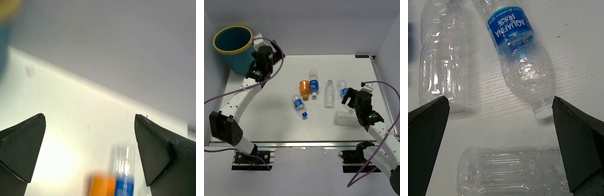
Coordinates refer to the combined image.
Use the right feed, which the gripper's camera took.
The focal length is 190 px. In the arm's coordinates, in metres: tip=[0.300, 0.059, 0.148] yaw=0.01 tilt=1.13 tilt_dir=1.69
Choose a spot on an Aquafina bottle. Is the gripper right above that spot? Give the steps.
Aquafina bottle: at (517, 50)
Where the gripper would land: (525, 112)
Gap right in the image ~ 0.000 m
Gap up in the image ~ 0.071 m
Image right, in the arm's axes = (cos(yaw), sin(yaw)) = (cos(0.01), sin(0.01)) = (1.000, 0.010)
Image up, in the arm's axes = (-sin(yaw), cos(yaw)) = (-0.010, 1.000)
Move = gap right * image right + gap up * image up = 0.000 * (1.000, 0.010) + 0.071 * (-0.010, 1.000) = (-0.001, 0.071) m
Goal = tip + move = (0.300, 0.059) + (-0.001, 0.071) = (0.299, 0.130) m
Length of the move = sqrt((-0.001)**2 + 0.071**2) = 0.071 m
Lined up (within 0.02 m)? 0.071 >= 0.02, so no
